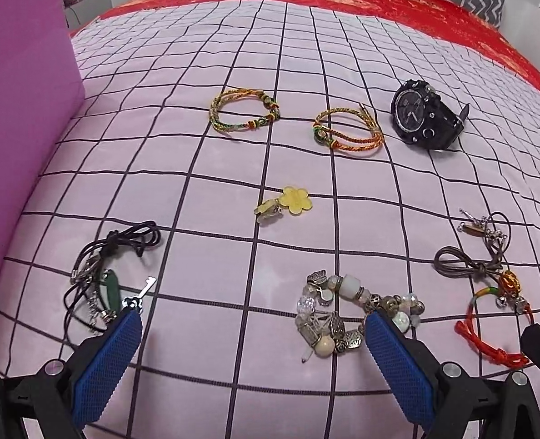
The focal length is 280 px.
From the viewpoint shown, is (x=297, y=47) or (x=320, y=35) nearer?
(x=297, y=47)

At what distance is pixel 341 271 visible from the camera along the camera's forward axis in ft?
0.489

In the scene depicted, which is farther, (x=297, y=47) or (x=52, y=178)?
(x=297, y=47)

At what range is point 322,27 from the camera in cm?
36.4

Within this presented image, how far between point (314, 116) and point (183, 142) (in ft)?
0.357

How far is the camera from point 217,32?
32.4 cm

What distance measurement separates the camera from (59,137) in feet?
0.656

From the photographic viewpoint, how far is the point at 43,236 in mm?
143

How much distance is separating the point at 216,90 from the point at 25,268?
0.702 ft

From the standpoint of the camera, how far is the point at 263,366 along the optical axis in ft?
0.391

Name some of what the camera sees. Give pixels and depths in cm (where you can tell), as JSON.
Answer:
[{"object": "beaded charm bracelet", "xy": [344, 314]}, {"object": "yellow flower clip", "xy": [290, 200], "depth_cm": 17.3}, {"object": "black cord necklace", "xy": [103, 277]}, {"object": "pink checked bedspread", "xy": [235, 182], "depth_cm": 17.6}, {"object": "black watch", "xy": [422, 114], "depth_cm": 19.4}]

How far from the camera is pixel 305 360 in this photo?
0.122 metres

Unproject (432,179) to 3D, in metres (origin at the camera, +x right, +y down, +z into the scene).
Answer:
(0.130, -0.033, 0.195)

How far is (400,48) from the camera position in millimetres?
356

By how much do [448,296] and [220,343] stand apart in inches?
5.33

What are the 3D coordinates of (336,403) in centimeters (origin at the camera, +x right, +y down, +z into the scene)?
(3.4, 8.8, 11.1)

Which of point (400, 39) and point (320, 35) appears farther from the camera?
point (400, 39)

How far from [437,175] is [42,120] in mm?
335
